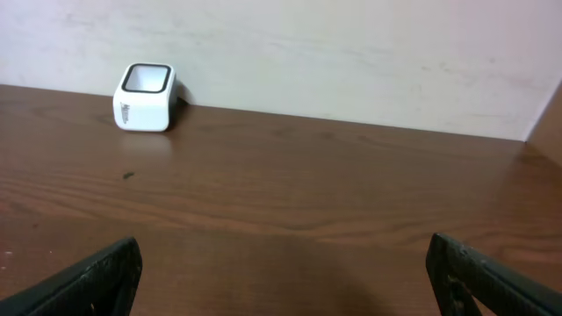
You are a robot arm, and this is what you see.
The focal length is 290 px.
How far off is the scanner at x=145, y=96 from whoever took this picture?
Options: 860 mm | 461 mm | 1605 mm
461 mm
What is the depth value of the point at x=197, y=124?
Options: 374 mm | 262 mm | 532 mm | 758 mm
532 mm
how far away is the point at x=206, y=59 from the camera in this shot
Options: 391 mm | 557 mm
557 mm
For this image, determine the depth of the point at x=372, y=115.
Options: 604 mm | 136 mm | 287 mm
604 mm
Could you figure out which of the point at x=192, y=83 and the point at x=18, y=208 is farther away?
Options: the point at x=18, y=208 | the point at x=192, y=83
the point at x=192, y=83
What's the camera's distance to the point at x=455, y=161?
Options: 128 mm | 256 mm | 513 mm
513 mm
